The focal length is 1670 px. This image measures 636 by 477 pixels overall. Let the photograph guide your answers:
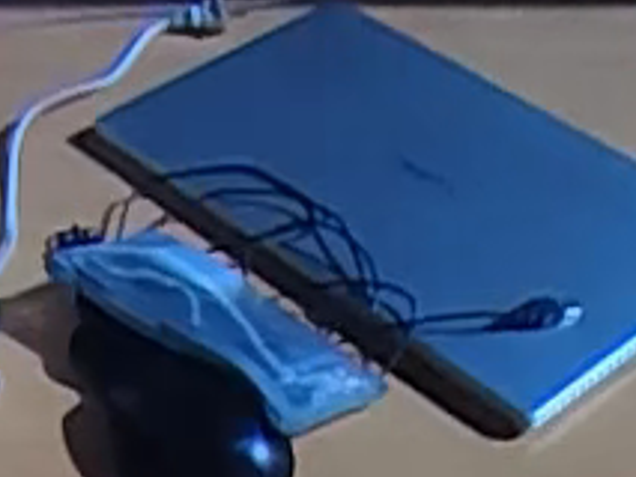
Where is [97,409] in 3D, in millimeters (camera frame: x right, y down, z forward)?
(-120, 94, 909)

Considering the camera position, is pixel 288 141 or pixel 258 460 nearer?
pixel 258 460

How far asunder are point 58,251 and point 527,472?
0.980 feet

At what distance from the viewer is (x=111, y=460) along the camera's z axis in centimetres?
88.6

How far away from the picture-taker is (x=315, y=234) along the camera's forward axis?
1.02 m

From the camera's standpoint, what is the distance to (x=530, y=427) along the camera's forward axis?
3.032 feet

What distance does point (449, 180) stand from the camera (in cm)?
107.5

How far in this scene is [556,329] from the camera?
966 millimetres

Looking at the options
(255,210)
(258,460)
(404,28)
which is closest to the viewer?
(258,460)

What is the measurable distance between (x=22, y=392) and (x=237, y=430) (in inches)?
5.53

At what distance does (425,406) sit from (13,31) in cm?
47.7

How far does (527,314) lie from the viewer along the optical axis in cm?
96.0

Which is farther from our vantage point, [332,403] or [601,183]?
[601,183]

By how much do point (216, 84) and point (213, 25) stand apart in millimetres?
123

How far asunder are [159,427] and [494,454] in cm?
18.0

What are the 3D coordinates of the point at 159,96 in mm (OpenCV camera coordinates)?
(-106, -95, 1117)

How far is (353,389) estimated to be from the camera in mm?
914

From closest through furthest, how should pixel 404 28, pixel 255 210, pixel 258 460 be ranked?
pixel 258 460
pixel 255 210
pixel 404 28

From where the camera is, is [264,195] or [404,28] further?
[404,28]

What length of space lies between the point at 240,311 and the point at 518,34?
1.639 ft

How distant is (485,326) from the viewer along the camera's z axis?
0.96 m

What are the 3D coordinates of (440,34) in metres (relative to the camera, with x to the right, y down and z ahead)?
(0.097, -0.164, 1.346)

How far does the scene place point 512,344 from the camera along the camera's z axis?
979 mm
